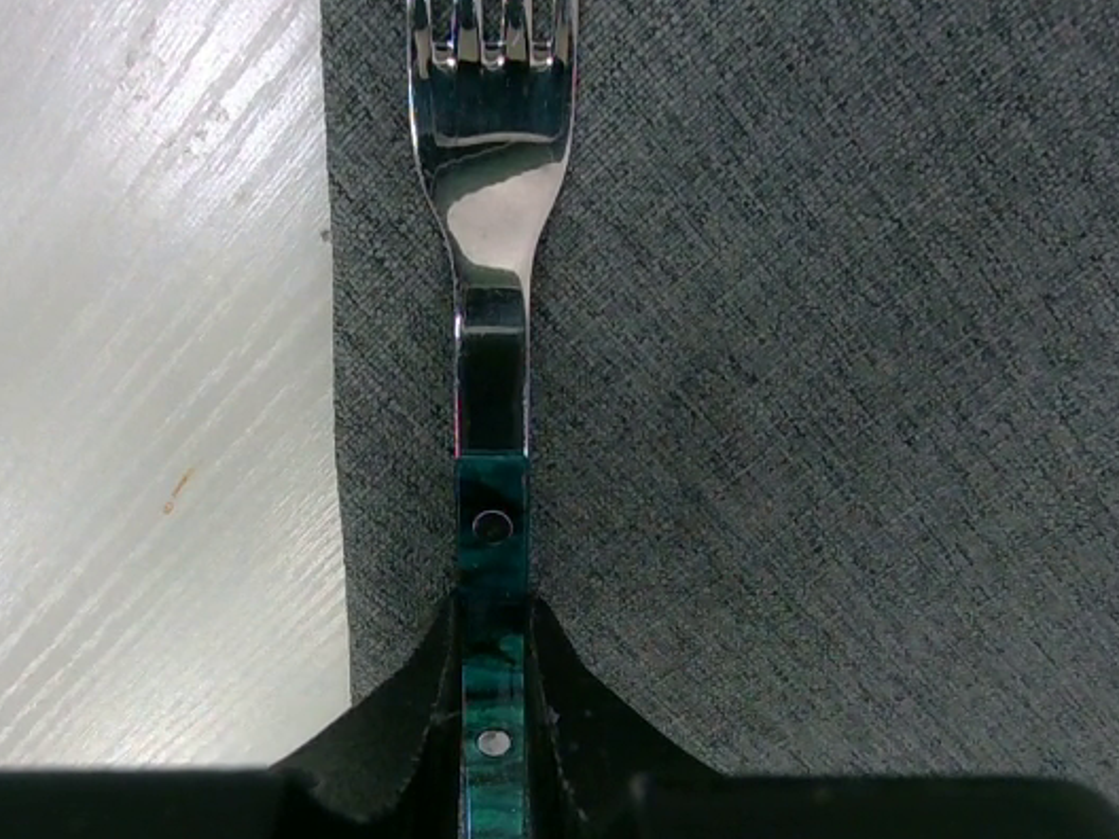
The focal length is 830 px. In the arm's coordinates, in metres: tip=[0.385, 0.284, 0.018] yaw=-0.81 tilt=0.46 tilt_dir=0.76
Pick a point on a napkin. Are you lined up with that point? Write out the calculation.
Napkin: at (844, 384)
Going straight down, the gripper lands at: (489, 585)
Gap right in the image: about 0.060 m
Gap up in the image: about 0.037 m
Image right, in the arm's axes = (cos(yaw), sin(yaw)) = (cos(-0.81), sin(-0.81)) = (0.689, -0.724)
Image up, in the arm's axes = (-sin(yaw), cos(yaw)) = (0.724, 0.689)
Move = gap right * image right + gap up * image up = 0.060 * (0.689, -0.724) + 0.037 * (0.724, 0.689) = (0.068, -0.018) m
Target = tip + move = (0.385, 0.284) + (0.068, -0.018) = (0.453, 0.266) m
Distance to move = sqrt(0.068^2 + (-0.018)^2) = 0.070 m
Lined up (within 0.02 m)? 0.070 >= 0.02, so no
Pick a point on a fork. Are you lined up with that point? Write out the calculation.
Fork: at (490, 236)
Going straight down, the gripper lands at: (489, 585)
Gap right in the image: about 0.001 m
Gap up in the image: about 0.062 m
Image right, in the arm's axes = (cos(yaw), sin(yaw)) = (cos(-0.81), sin(-0.81)) = (0.689, -0.724)
Image up, in the arm's axes = (-sin(yaw), cos(yaw)) = (0.724, 0.689)
Move = gap right * image right + gap up * image up = 0.001 * (0.689, -0.724) + 0.062 * (0.724, 0.689) = (0.046, 0.042) m
Target = tip + move = (0.385, 0.284) + (0.046, 0.042) = (0.431, 0.326) m
Distance to move = sqrt(0.046^2 + 0.042^2) = 0.062 m
Lined up (within 0.02 m)? 0.062 >= 0.02, so no
